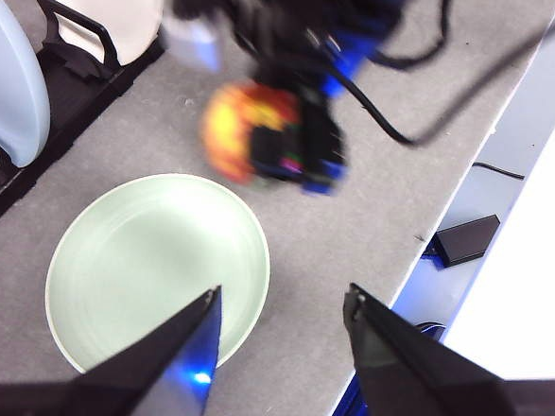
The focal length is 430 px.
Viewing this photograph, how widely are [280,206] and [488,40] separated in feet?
1.078

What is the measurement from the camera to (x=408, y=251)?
41.0 centimetres

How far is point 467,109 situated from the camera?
0.476 metres

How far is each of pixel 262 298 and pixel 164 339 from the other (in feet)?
0.949

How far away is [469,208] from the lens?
1264 mm

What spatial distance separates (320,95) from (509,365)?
267 millimetres

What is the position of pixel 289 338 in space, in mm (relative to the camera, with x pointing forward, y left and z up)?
(383, -11, -117)

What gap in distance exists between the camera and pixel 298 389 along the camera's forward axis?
0.365m

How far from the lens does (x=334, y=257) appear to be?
41.2cm

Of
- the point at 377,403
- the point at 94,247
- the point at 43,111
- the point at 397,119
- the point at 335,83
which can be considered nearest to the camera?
the point at 377,403

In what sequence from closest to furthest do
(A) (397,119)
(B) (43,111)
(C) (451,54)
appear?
(B) (43,111), (A) (397,119), (C) (451,54)

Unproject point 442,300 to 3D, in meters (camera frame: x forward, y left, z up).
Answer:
(1.170, -0.450, -0.253)

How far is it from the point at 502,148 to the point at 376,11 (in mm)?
1252

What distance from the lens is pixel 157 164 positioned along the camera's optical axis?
18.31 inches

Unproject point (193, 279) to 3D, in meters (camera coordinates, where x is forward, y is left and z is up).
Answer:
(0.410, 0.080, -0.068)

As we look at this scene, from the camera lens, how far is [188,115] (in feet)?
1.604

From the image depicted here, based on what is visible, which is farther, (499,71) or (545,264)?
(499,71)

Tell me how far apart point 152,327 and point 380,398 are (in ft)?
1.081

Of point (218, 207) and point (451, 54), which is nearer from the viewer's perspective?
point (218, 207)

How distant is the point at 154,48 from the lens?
509 millimetres

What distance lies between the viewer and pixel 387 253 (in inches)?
16.18

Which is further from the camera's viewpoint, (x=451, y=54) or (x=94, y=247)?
(x=451, y=54)
